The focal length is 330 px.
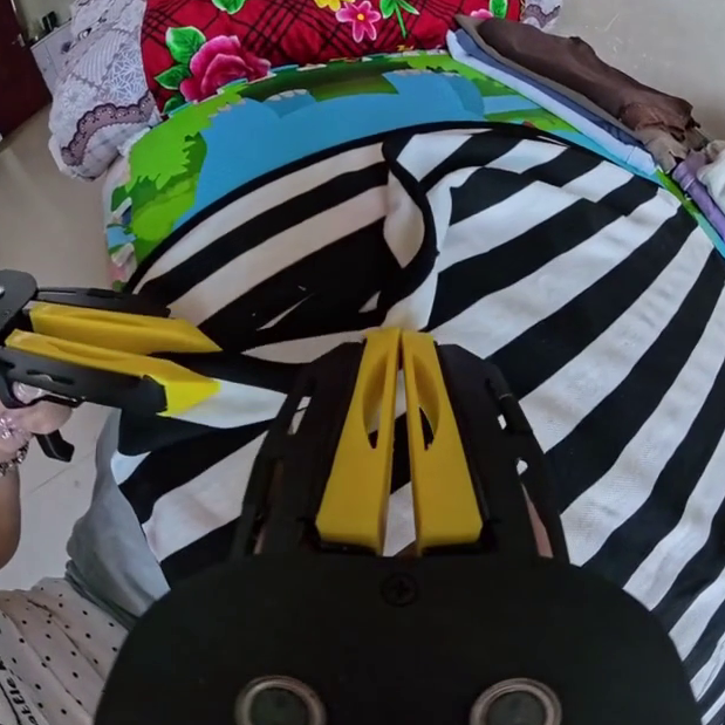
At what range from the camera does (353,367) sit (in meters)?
0.101

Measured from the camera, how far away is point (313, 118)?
38.4 centimetres

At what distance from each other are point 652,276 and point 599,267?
0.084 meters

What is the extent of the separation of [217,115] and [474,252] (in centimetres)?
44.8

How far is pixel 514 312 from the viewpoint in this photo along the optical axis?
0.259 meters

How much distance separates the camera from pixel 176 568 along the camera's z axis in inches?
7.90

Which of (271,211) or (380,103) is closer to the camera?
(271,211)

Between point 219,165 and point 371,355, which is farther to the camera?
point 219,165

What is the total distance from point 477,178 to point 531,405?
9.95 inches

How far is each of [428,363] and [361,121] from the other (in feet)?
1.426

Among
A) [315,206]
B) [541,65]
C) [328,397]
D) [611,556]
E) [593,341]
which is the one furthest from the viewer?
[541,65]

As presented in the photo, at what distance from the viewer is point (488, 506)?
0.206 ft

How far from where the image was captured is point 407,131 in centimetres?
35.9

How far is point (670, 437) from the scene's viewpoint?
0.688ft

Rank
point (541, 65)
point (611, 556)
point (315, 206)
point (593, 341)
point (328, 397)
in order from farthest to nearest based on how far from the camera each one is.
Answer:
point (541, 65), point (315, 206), point (593, 341), point (611, 556), point (328, 397)

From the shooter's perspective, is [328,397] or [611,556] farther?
[611,556]

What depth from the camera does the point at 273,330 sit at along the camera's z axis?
26.6 centimetres

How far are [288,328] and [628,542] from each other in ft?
1.069

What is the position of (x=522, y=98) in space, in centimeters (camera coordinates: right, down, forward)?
(27.9, -47.5, 43.0)

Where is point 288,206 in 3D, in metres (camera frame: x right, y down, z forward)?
(-0.079, -0.158, 0.313)

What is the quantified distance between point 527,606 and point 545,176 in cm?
43.5

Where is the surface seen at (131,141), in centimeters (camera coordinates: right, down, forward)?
(-40.8, -36.2, 41.1)

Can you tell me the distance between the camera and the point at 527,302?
262 mm
